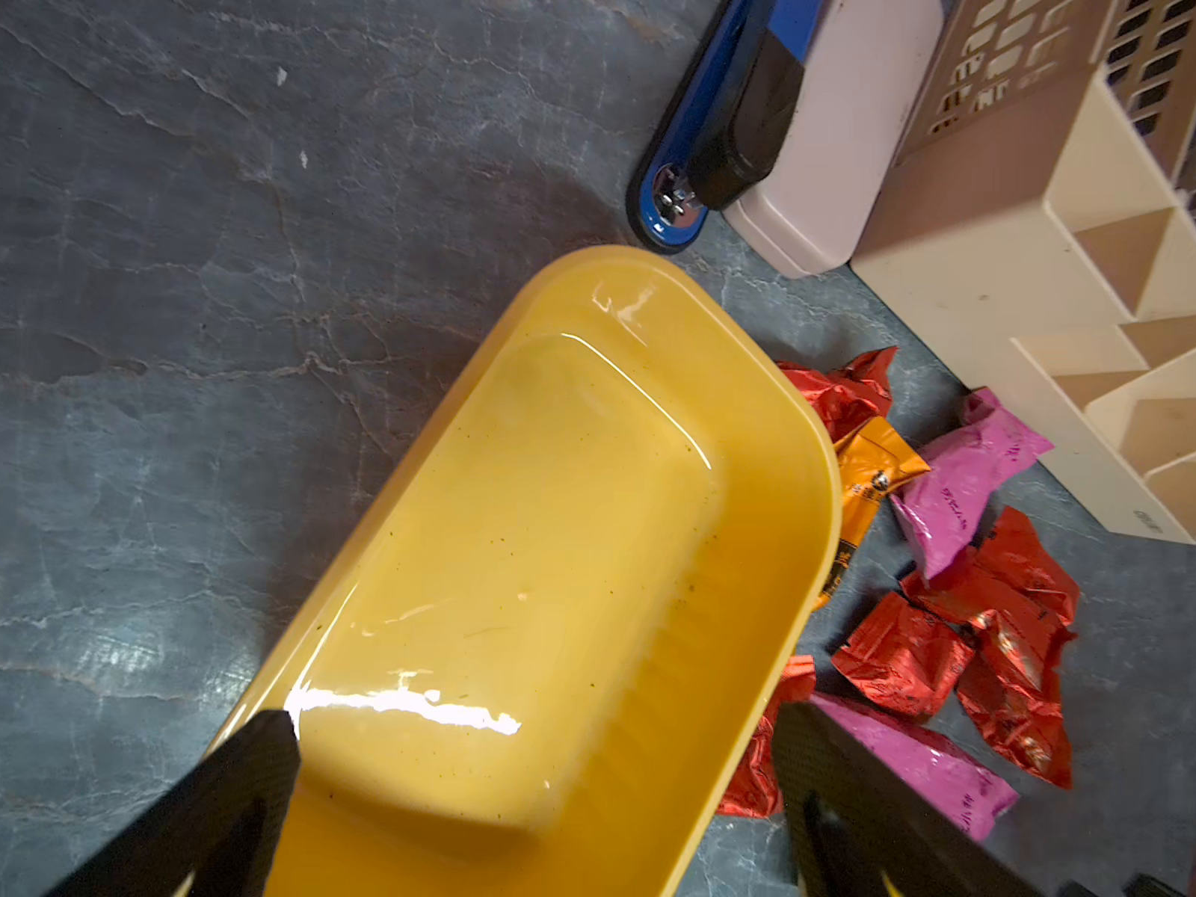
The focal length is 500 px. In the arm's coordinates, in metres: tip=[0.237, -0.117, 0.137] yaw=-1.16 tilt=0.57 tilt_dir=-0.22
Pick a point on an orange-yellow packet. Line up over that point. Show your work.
Orange-yellow packet: pixel (877, 459)
Going straight down, the gripper lands at: (432, 568)
Gap right in the image ≈ 0.211 m
Gap up in the image ≈ 0.040 m
Image right, in the arm's axes = (cos(yaw), sin(yaw)) = (cos(-1.16), sin(-1.16)) = (0.399, -0.917)
Image up, in the arm's axes = (-sin(yaw), cos(yaw)) = (0.917, 0.399)
Move = gap right × image right + gap up × image up = 0.211 × (0.399, -0.917) + 0.040 × (0.917, 0.399) = (0.121, -0.178) m
Target = tip + move = (0.237, -0.117) + (0.121, -0.178) = (0.358, -0.295) m
Distance to move = √(0.121² + (-0.178)²) = 0.215 m
Lined up already (within 0.02 m)? 0.215 ≥ 0.02, so no
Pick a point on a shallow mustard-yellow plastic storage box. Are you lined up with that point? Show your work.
Shallow mustard-yellow plastic storage box: pixel (523, 664)
Going straight down, the gripper lands at: (432, 568)
Gap right in the image ≈ 0.040 m
Gap up in the image ≈ -0.045 m
Image right, in the arm's axes = (cos(yaw), sin(yaw)) = (cos(-1.16), sin(-1.16)) = (0.399, -0.917)
Image up, in the arm's axes = (-sin(yaw), cos(yaw)) = (0.917, 0.399)
Move = gap right × image right + gap up × image up = 0.040 × (0.399, -0.917) + (-0.045) × (0.917, 0.399) = (-0.025, -0.055) m
Target = tip + move = (0.237, -0.117) + (-0.025, -0.055) = (0.212, -0.172) m
Distance to move = √((-0.025)² + (-0.055)²) = 0.060 m
Lined up (within 0.02 m)? 0.060 ≥ 0.02, so no
